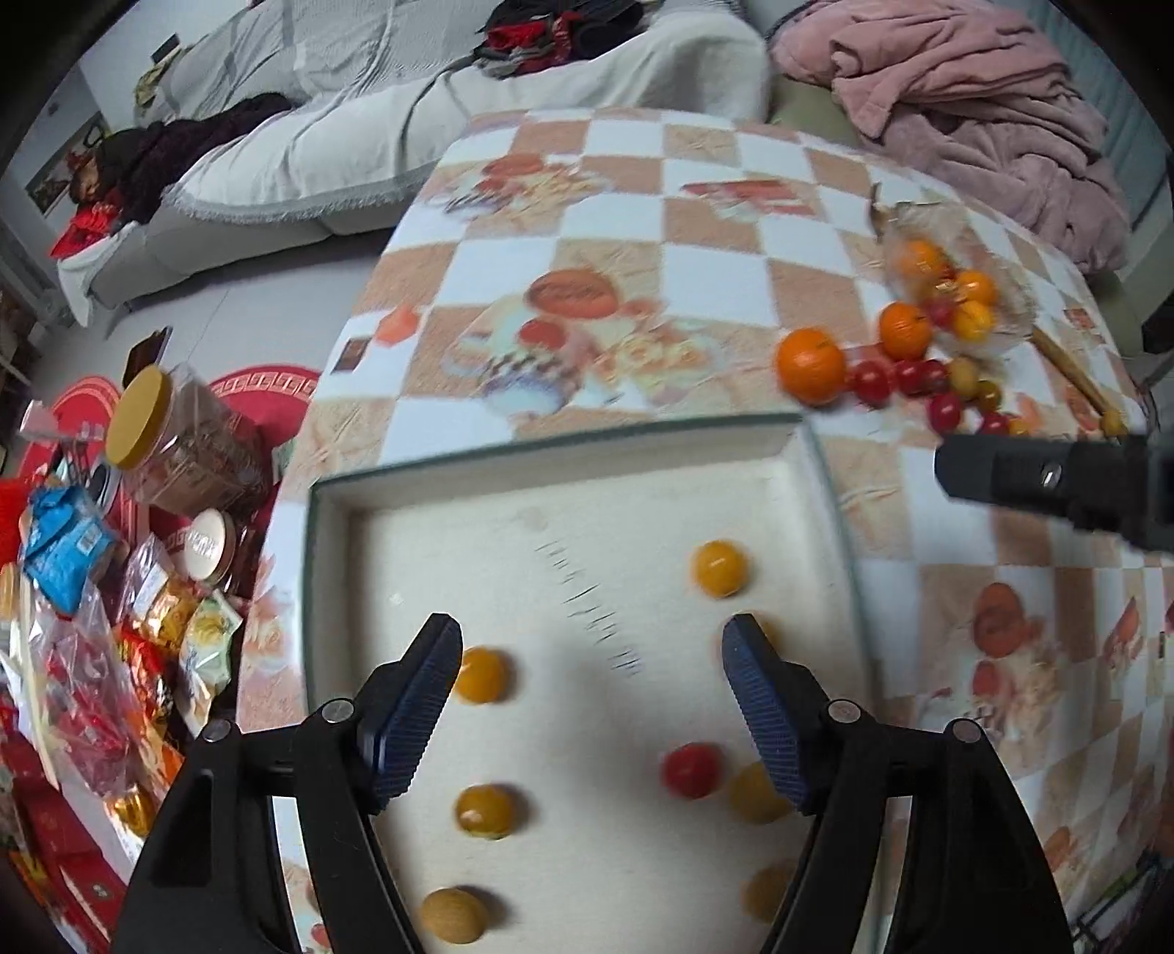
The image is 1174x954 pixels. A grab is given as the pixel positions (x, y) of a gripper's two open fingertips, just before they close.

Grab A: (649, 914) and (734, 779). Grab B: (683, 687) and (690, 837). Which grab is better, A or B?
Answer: B

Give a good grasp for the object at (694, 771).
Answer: [[641, 800], [732, 729]]

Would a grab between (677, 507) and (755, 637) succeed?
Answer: Yes

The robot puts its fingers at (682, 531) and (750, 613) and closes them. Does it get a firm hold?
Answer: Yes

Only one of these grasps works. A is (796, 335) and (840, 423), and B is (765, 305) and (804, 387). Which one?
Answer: A

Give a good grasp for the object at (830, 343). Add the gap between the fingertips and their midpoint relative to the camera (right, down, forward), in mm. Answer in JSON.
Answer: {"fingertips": [[754, 345], [854, 414]], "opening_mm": 62, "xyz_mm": [106, -61, 202]}

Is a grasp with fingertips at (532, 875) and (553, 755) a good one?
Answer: No

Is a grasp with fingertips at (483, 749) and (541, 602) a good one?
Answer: No

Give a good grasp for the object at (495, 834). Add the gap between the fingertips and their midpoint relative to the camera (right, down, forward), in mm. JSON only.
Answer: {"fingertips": [[444, 771], [539, 840]], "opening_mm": 46, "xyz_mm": [-38, 117, 142]}

